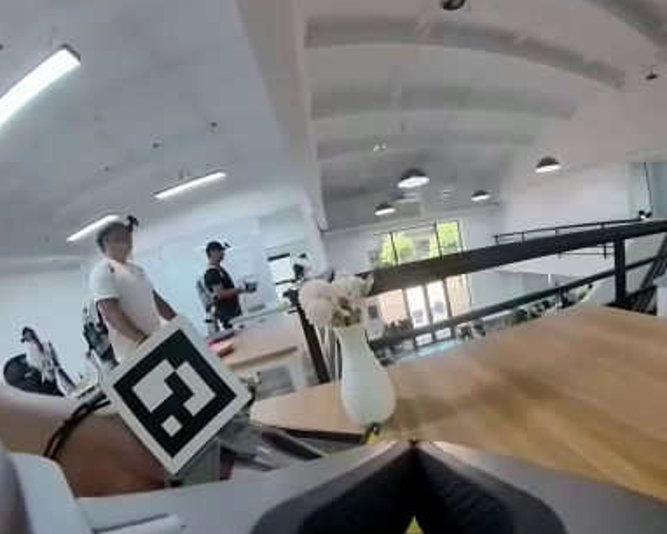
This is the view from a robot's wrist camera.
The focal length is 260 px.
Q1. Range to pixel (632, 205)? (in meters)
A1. 3.00 metres.

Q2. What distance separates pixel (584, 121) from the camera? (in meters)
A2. 3.56 metres.

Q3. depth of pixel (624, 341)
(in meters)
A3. 0.36 metres.

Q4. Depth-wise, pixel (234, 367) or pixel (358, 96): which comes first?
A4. Pixel (234, 367).

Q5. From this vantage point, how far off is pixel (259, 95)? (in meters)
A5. 3.56 metres.

